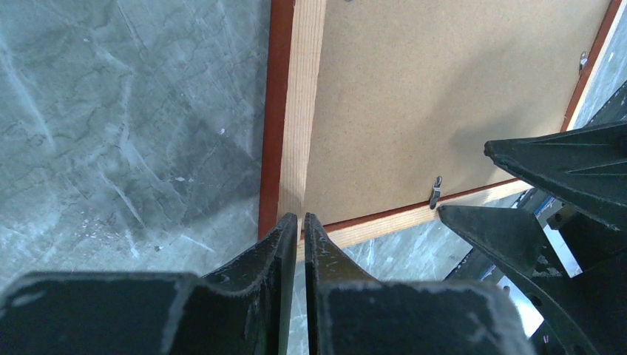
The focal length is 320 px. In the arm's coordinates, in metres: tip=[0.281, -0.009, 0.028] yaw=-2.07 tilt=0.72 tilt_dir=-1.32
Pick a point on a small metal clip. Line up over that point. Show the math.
Small metal clip: at (434, 197)
Going straight down, the gripper lands at: (278, 198)
Error right in the image ≈ 0.112 m
Error up in the image ≈ -0.024 m
Image right, in the arm's axes = (cos(yaw), sin(yaw)) = (cos(-2.07), sin(-2.07)) = (-0.479, -0.878)
Image up, in the arm's axes = (-sin(yaw), cos(yaw)) = (0.878, -0.479)
Move = error right × image right + error up × image up = 0.112 × (-0.479, -0.878) + (-0.024) × (0.878, -0.479) = (-0.075, -0.087) m
Goal = tip + move = (0.281, -0.009) + (-0.075, -0.087) = (0.206, -0.096) m
Distance to move = √((-0.075)² + (-0.087)²) = 0.115 m
Lined up already (within 0.02 m)? 0.115 ≥ 0.02, so no
